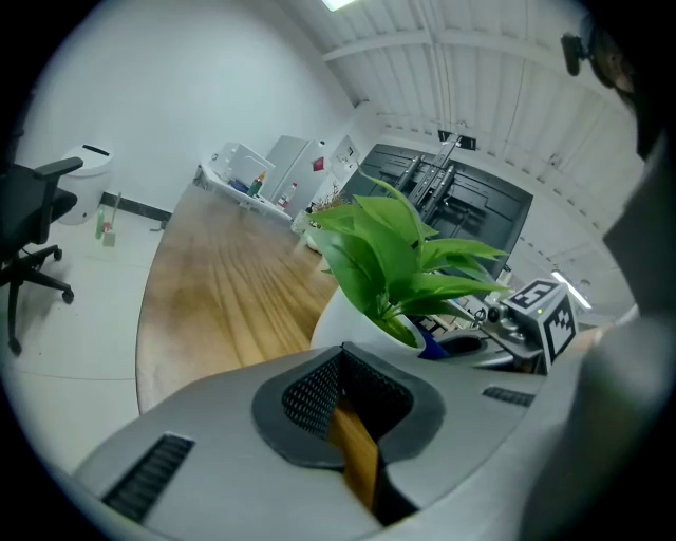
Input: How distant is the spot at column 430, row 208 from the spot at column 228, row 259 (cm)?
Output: 80.8
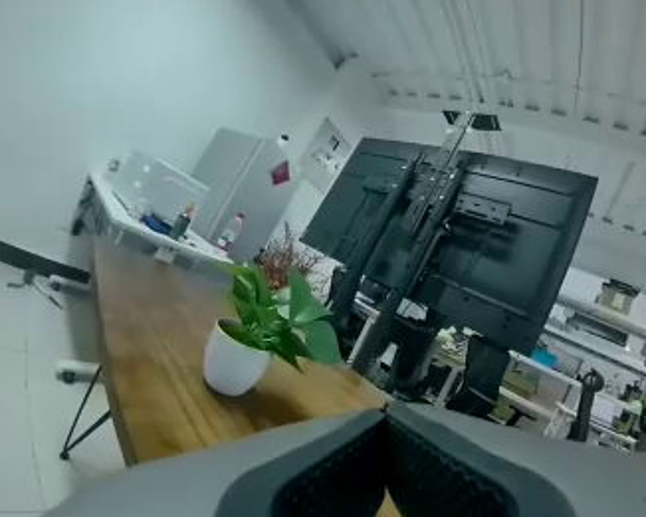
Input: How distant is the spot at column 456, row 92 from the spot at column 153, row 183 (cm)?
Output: 251.0
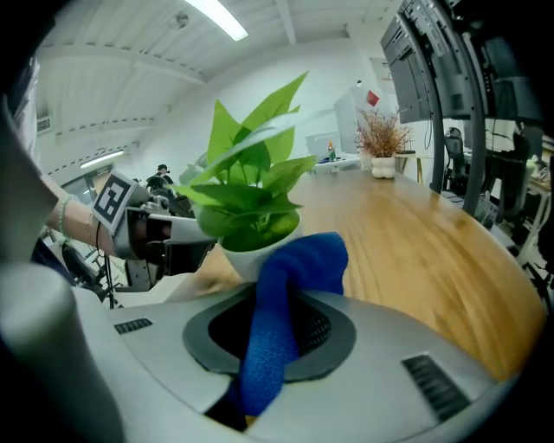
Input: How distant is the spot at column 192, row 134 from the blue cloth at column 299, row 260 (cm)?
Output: 300.9
